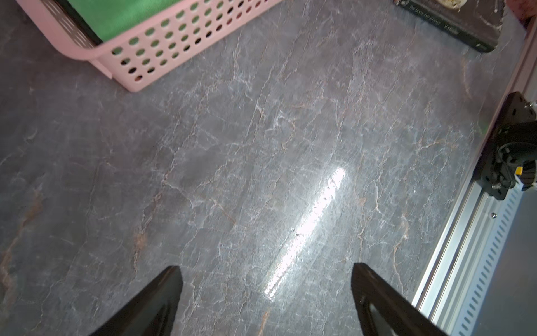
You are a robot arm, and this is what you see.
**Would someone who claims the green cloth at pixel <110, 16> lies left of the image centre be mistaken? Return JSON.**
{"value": "no"}

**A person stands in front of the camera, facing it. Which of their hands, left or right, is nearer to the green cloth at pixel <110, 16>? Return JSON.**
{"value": "right"}

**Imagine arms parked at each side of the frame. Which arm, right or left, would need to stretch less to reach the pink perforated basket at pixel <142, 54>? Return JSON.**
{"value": "left"}

